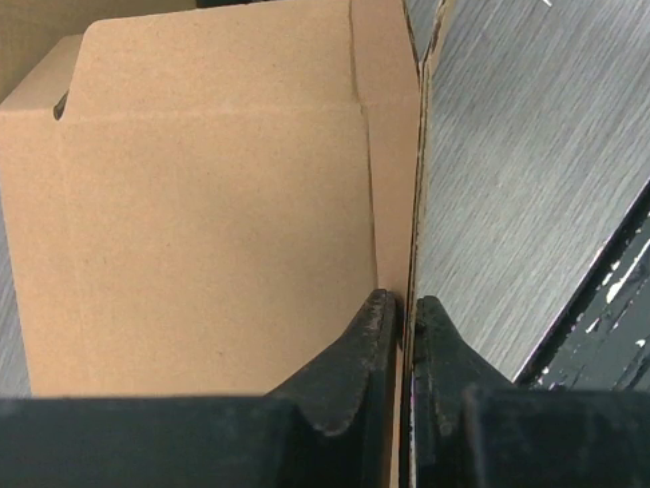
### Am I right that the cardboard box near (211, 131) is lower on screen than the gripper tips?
No.

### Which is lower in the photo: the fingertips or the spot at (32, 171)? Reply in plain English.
The fingertips are lower in the photo.

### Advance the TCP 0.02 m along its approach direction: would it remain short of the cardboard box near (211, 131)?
Yes.

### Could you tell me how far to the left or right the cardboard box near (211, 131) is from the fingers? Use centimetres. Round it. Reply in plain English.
Measured left/right from the fingertips, the cardboard box near (211, 131) sits 5 cm left.

